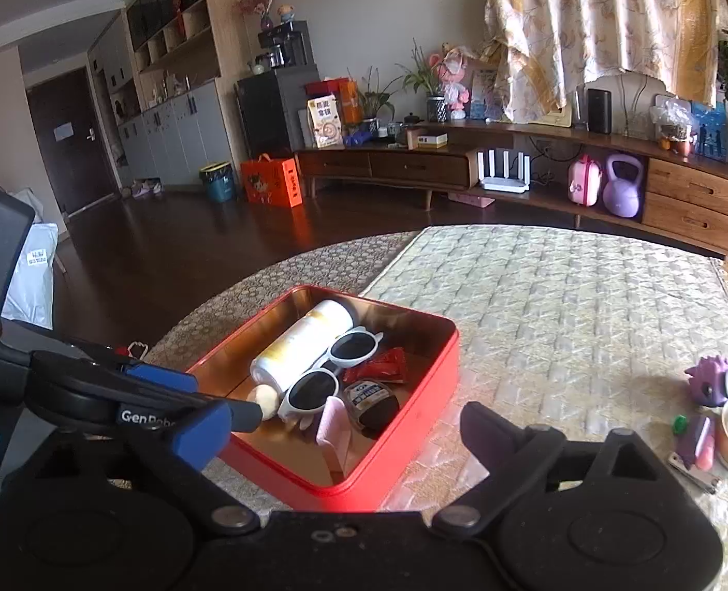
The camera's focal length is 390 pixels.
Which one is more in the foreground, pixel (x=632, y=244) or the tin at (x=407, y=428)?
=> the tin at (x=407, y=428)
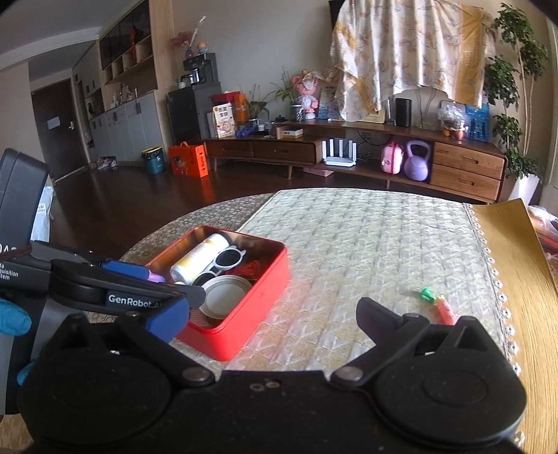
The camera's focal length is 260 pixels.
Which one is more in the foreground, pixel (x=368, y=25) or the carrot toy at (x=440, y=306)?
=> the carrot toy at (x=440, y=306)
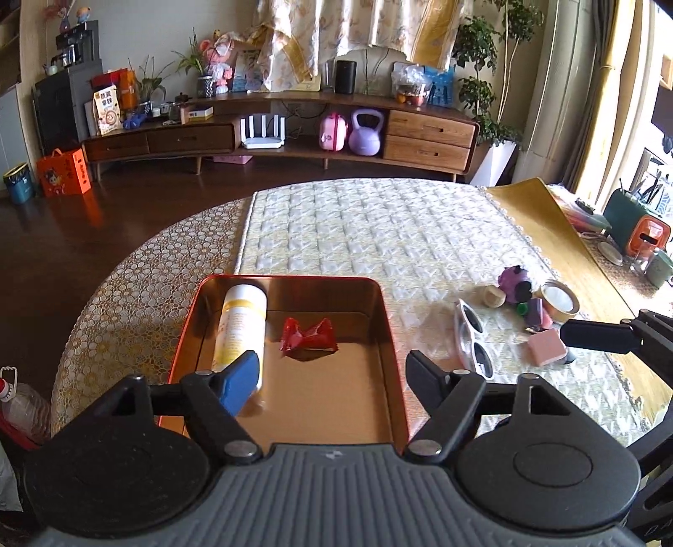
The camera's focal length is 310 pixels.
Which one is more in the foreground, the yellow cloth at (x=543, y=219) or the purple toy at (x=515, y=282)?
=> the purple toy
